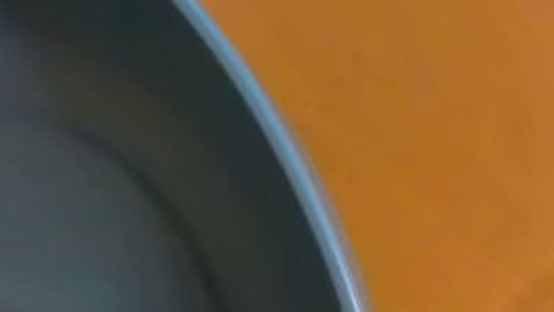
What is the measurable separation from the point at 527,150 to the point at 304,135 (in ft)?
0.55

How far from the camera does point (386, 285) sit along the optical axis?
50.5 cm

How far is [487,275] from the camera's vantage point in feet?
1.49

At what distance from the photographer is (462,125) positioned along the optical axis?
0.44m

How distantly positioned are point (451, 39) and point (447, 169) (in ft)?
0.28

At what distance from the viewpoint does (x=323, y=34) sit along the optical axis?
47.9cm

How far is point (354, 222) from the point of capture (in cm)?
50.7

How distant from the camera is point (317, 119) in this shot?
0.50 m

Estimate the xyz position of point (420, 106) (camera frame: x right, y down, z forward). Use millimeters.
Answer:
(96, -33, 451)

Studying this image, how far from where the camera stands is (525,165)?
1.372ft

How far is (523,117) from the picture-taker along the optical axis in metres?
0.41

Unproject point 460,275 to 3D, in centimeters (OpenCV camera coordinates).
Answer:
(13.0, 8.4, 46.6)

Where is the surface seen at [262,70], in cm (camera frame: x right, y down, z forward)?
(-0.9, -6.2, 51.8)

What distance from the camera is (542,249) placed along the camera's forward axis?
426 mm
